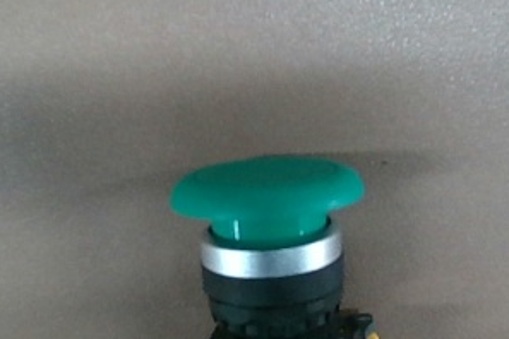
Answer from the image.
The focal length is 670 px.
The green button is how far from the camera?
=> 5 inches
